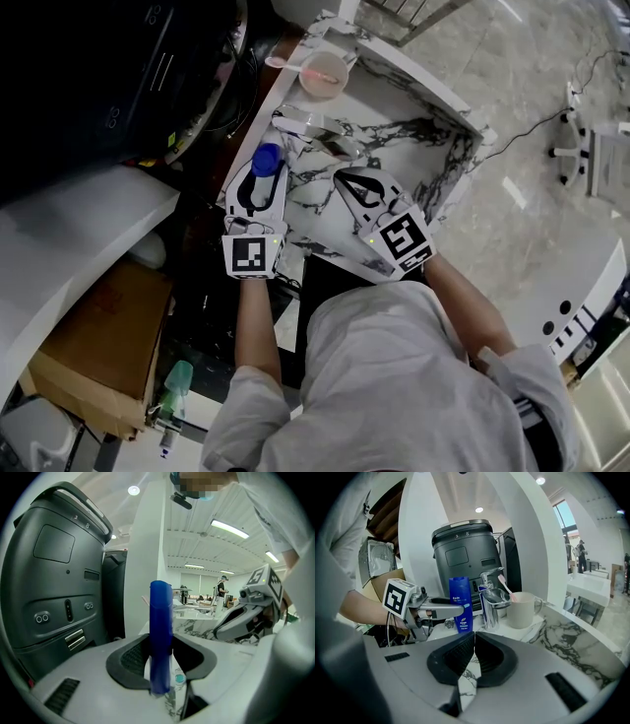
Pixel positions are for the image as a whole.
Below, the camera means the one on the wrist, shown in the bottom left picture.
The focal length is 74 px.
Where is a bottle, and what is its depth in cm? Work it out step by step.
Pixel: (161, 634)
Opposite edges: (149, 637), (172, 637)
Size in pixels = 172 − 149 = 23 px
True size ≈ 3.1 cm
Distance = focal length × true size ÷ size in pixels = 74 × 3.1 ÷ 23 = 10.0 cm
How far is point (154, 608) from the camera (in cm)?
9.5
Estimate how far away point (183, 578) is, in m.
5.409
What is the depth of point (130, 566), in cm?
49.5
